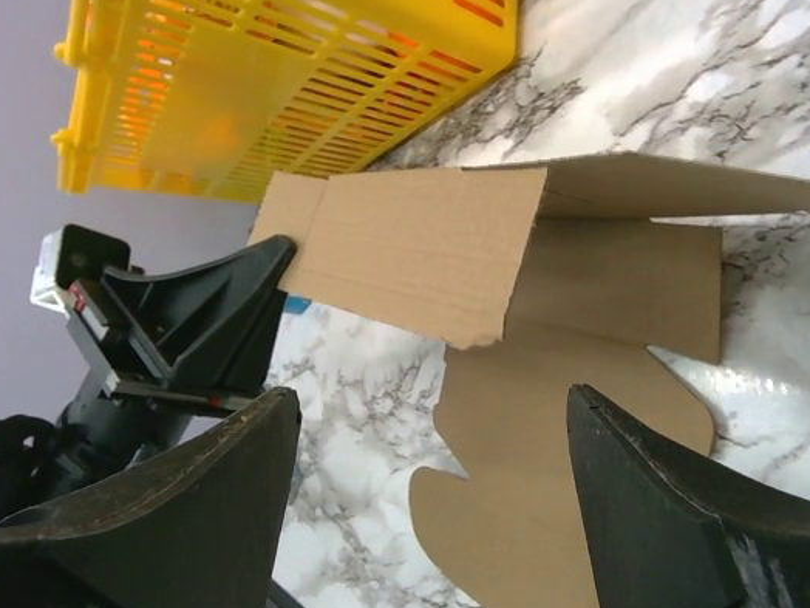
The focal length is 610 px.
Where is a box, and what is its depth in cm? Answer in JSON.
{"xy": [569, 277], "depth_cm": 31.1}
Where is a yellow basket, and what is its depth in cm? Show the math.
Position in the image: (232, 65)
Endpoints: (78, 74), (495, 74)
Size in pixels = 495 - 78 = 417 px
Real size ~ 25.6 cm
Depth = focal length * real size / size in pixels = 610 * 25.6 / 417 = 37.4 cm
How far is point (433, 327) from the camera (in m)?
0.19
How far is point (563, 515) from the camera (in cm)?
30.8
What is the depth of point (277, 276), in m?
0.28
